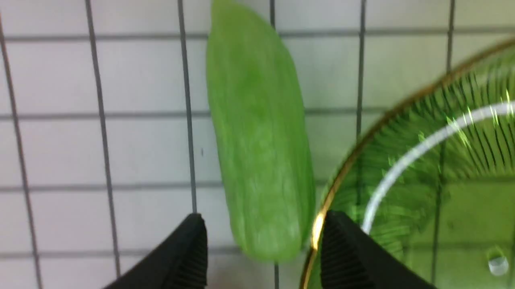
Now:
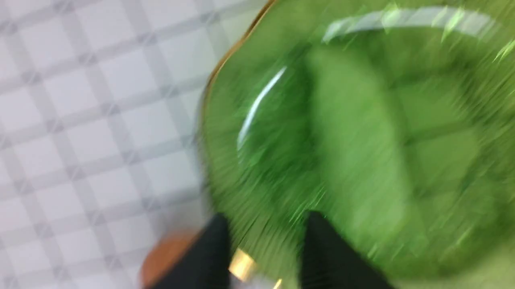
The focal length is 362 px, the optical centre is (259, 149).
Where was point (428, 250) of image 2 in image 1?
out of view
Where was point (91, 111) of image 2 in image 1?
[157, 115]
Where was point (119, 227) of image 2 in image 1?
hidden
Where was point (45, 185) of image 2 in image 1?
[60, 190]
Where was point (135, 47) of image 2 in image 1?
hidden
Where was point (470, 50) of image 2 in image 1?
out of view
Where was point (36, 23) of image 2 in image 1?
out of view
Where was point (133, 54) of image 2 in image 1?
hidden
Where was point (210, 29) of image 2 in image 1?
[344, 63]
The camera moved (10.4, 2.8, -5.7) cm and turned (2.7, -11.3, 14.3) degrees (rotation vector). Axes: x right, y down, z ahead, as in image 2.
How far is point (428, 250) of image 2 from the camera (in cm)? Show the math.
Match in image 1: out of view, so can't triangulate
Depth by eye ~ 24.8 cm
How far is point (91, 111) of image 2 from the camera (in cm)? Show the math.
Match in image 1: (157, 115)
Lens distortion: small
Corrected for the turn = (157, 115) rotated by (-2.7, 11.3, -14.3) degrees = (227, 149)
Shift in x = 227 - 91 = 136 px
Pixels from centre = 227 - 259 = -32 px
Depth = (focal length * move right - pixels from centre * move ahead) / shift = (362 * 10.4 - (-32) * (-5.7)) / 136 = (3764.8 - 182.4) / 136 = 3582.4 / 136 = 26.3 cm
